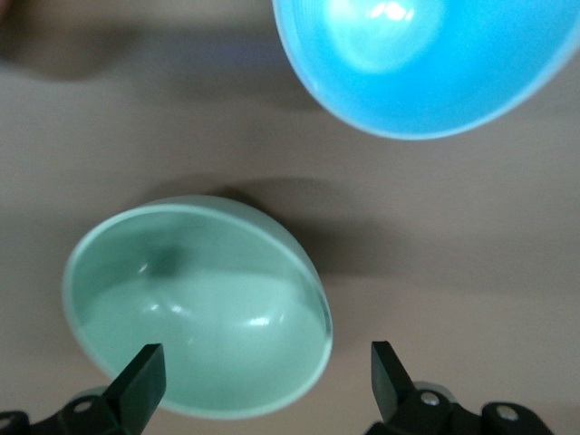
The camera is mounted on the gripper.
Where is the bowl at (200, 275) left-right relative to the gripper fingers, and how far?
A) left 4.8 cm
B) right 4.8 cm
A
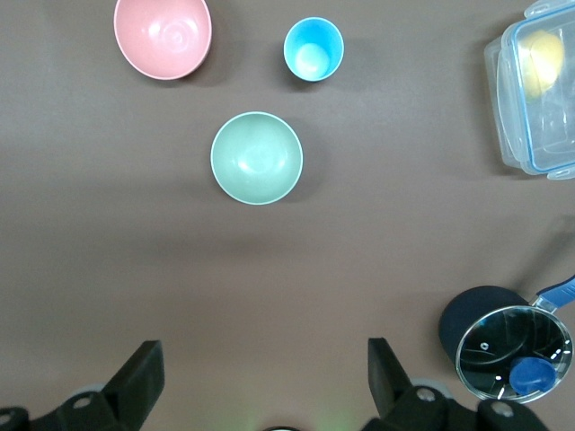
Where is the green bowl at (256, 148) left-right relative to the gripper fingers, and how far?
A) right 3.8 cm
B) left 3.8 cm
B
